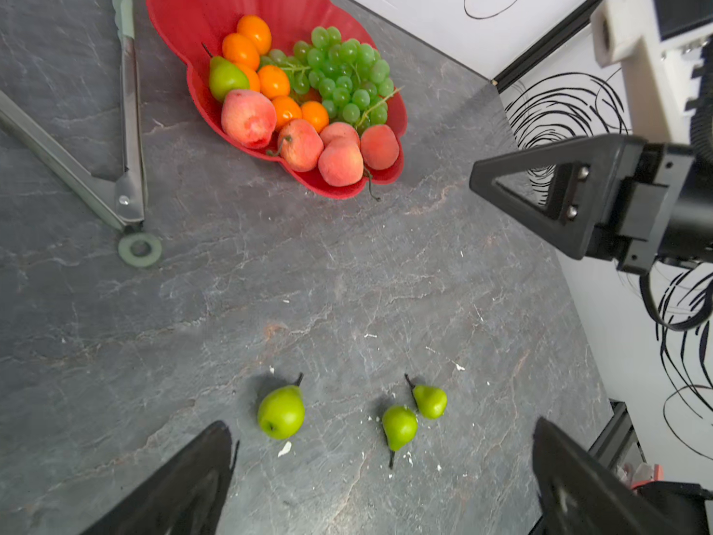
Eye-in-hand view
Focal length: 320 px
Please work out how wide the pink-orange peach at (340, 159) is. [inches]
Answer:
1.6 inches.
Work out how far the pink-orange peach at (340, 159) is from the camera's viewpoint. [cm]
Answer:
28.6 centimeters.
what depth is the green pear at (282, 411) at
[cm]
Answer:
22.3 centimeters.
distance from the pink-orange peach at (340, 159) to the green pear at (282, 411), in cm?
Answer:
19.1 centimeters.
